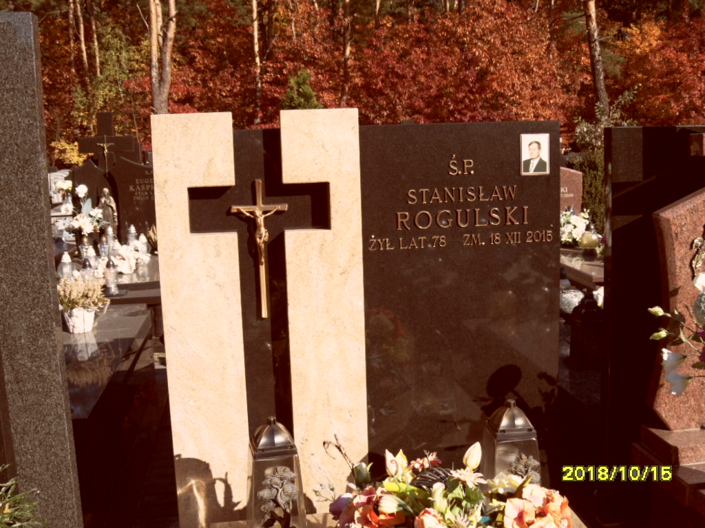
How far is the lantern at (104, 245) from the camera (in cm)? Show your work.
Edge pixels: (102, 235), (104, 258)
True span ≈ 18.2 cm
Span in the image = sqrt((104 - 102)^2 + (258 - 235)^2) = 23 px
Focal length ≈ 810 px
Distance = focal length * true span / span in the image = 810 * 18.2 / 23 = 641.0 cm
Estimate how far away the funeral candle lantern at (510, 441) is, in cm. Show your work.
Edge pixels: (511, 398), (511, 474)
True span ≈ 20.8 cm
Span in the image = 474 - 398 = 76 px
Distance = focal length * true span / span in the image = 810 * 20.8 / 76 = 221.7 cm
